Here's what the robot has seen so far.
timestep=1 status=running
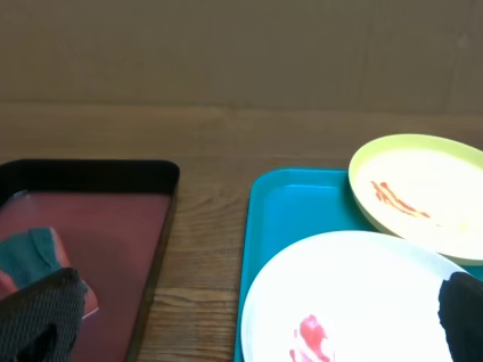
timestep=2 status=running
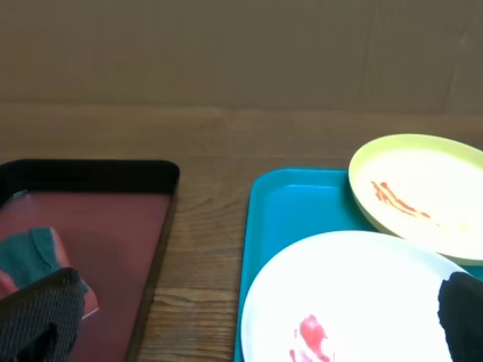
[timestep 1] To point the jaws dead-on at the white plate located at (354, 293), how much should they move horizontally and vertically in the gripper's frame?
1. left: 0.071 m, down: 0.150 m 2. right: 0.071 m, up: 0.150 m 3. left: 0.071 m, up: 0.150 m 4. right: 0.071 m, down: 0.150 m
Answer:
4. right: 0.071 m, down: 0.150 m
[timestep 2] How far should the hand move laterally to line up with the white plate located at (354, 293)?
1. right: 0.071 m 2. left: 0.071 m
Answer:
1. right: 0.071 m
